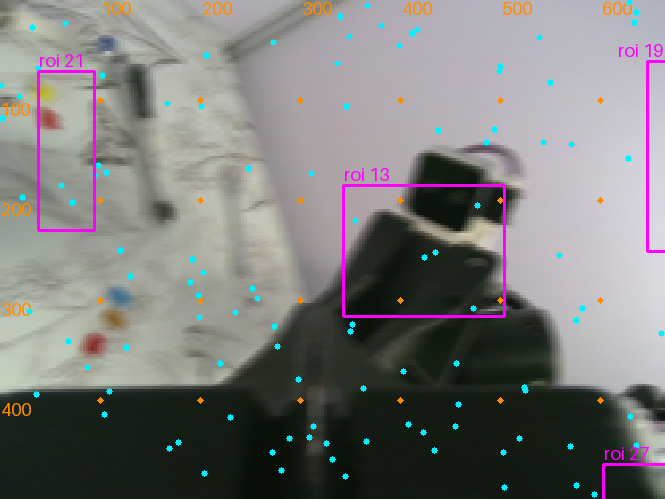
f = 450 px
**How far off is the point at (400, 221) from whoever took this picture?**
about 0.252 meters

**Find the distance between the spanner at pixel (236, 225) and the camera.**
about 0.669 meters

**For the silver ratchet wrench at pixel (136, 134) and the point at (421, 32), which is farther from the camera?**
the point at (421, 32)

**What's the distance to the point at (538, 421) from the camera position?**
about 0.032 meters

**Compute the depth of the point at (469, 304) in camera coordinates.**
about 0.209 meters

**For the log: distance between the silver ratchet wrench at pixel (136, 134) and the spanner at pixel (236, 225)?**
about 0.196 meters

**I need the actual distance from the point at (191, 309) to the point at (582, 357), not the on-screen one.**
about 0.617 meters

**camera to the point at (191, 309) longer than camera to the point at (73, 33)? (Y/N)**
Y

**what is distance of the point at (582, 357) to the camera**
about 0.732 meters

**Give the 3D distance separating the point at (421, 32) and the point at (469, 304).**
about 0.693 meters

